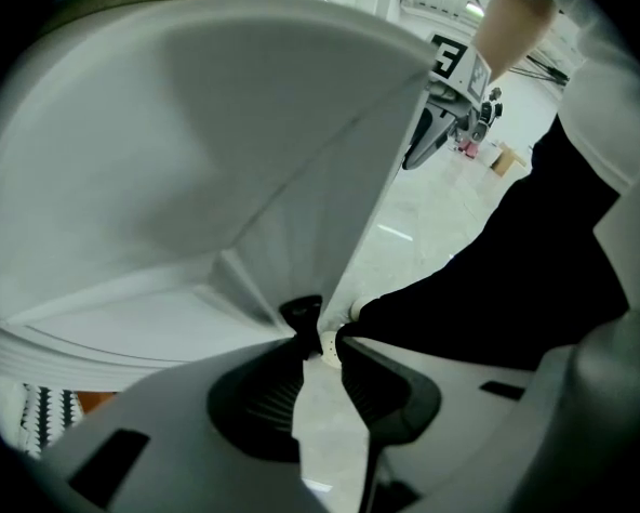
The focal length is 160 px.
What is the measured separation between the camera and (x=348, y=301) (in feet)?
2.239

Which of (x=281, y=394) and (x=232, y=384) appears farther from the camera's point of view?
(x=281, y=394)

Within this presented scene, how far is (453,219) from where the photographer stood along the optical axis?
3.461ft

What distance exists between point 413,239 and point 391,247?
185 millimetres

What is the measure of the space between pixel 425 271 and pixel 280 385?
0.949 m

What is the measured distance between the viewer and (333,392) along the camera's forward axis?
49.9cm

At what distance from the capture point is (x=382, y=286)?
73.5 cm

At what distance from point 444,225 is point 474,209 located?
63.5cm

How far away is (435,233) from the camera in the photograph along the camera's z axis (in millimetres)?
950

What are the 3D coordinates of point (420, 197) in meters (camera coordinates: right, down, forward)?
(0.773, -0.463, 1.101)

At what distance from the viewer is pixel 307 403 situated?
473 millimetres

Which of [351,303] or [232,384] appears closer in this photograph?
[232,384]

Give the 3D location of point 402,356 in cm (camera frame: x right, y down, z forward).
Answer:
(4.2, 5.2, 7.0)

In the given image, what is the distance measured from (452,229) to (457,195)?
1.888 feet

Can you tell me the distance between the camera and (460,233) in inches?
39.14

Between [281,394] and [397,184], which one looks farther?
[397,184]

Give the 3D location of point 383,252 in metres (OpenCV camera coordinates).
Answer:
(0.333, -0.020, 0.822)

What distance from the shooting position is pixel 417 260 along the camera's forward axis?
0.833 metres

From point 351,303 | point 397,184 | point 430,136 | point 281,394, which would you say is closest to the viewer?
point 281,394

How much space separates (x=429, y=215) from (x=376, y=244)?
569 mm

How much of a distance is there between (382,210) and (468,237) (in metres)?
0.777

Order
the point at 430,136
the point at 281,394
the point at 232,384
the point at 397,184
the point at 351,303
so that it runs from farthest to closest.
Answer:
1. the point at 397,184
2. the point at 351,303
3. the point at 430,136
4. the point at 281,394
5. the point at 232,384

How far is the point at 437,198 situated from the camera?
113.9cm
